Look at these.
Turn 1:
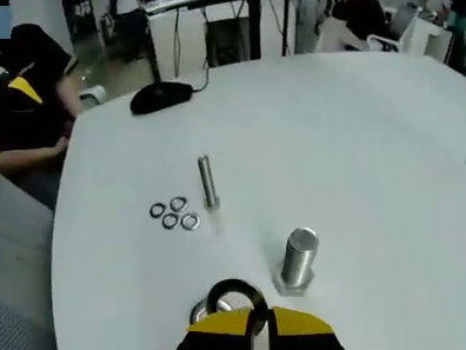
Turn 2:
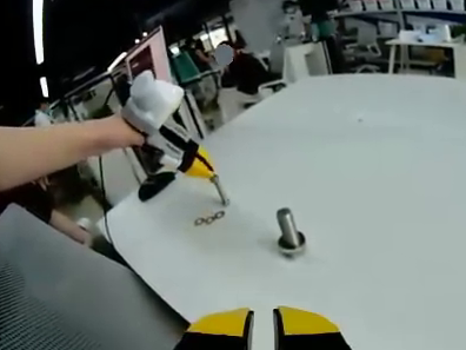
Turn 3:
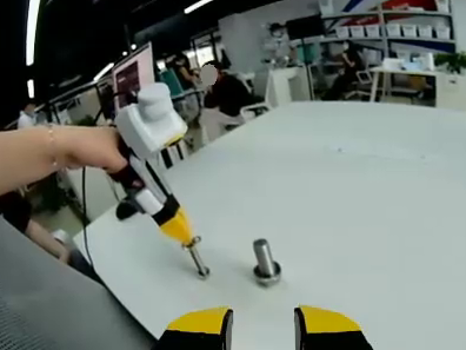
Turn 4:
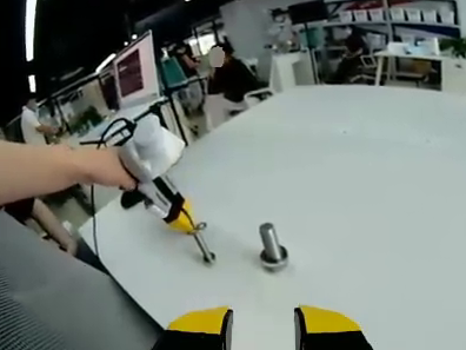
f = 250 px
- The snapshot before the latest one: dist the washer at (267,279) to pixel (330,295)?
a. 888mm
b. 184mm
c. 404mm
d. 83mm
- d
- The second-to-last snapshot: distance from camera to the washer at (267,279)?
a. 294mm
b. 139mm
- a
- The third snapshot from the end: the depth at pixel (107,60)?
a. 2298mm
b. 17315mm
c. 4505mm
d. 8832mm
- c
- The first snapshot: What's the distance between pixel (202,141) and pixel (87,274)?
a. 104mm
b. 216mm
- b
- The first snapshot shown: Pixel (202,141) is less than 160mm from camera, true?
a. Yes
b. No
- b
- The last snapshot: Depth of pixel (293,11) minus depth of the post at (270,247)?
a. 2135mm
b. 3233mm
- b
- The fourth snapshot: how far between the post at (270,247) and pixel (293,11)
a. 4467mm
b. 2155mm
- a
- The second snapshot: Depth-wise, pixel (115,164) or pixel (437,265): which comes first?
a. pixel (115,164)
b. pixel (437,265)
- b
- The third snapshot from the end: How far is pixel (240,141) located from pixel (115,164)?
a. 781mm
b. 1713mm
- b
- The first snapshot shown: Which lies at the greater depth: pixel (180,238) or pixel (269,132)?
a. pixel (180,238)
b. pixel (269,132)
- b
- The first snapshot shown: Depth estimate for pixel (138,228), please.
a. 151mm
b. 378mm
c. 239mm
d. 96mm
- c
